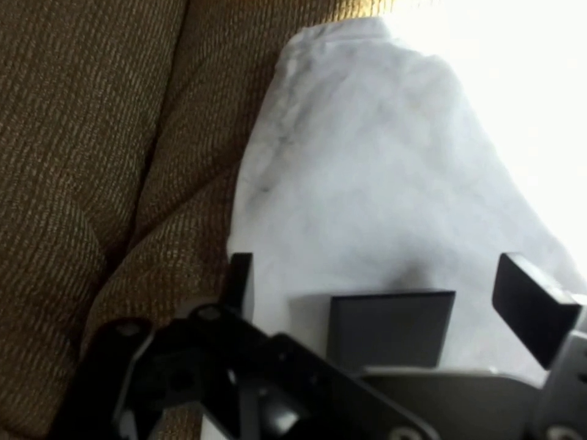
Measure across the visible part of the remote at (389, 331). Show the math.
Real size: about 4.9 cm
Endpoints: (328, 335), (447, 328)
Size in pixels = sqrt((447 - 328)^2 + (335 - 328)^2) = 119 px
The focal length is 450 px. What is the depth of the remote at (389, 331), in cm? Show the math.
Depth = focal length * real size / size in pixels = 450 * 4.9 / 119 = 18.5 cm
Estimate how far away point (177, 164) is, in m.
0.25
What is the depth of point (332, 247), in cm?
18.8
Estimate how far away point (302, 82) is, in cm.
21.0
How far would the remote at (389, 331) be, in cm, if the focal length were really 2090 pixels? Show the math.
Depth = focal length * real size / size in pixels = 2090 * 4.9 / 119 = 86.1 cm
